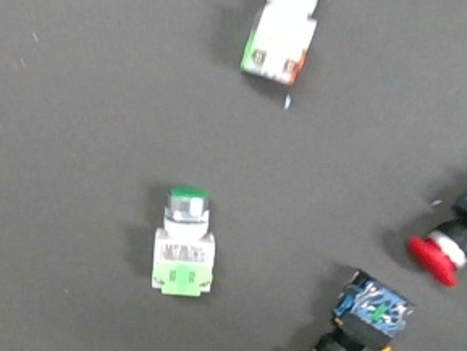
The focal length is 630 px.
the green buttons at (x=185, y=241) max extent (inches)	2.6
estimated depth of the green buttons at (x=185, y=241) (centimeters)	37.8
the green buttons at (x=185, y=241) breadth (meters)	0.036
